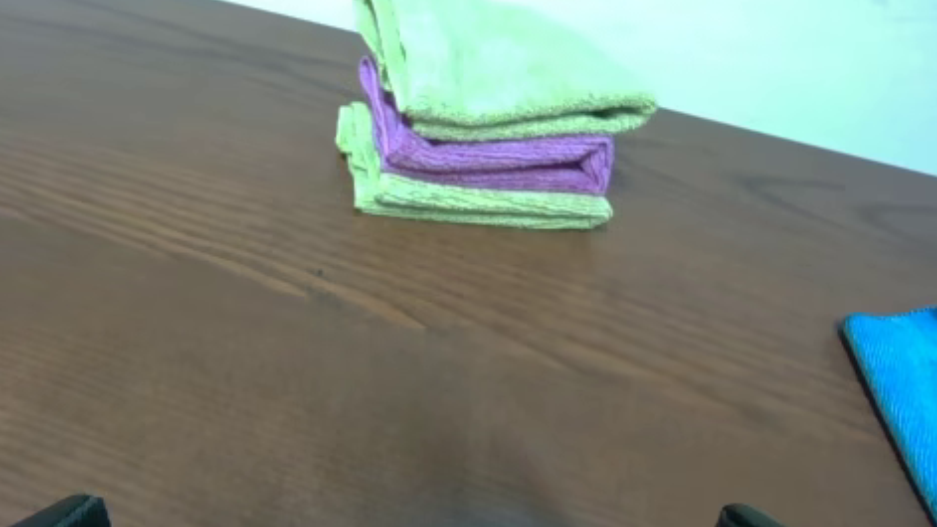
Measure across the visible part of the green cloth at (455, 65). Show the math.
Real size: about 16.4 cm
Endpoints: (360, 32), (632, 128)
Size in the image = sqrt((632 - 360)^2 + (128 - 32)^2) = 288 px
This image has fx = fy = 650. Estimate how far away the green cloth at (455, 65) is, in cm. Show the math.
Distance from the camera = focal length * real size / size in the image = 650 * 16.4 / 288 = 37.0 cm
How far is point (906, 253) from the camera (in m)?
0.45
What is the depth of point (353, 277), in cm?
34.5
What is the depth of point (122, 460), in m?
0.25
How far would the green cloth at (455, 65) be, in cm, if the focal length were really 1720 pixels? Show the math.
Distance from the camera = focal length * real size / size in the image = 1720 * 16.4 / 288 = 97.9 cm
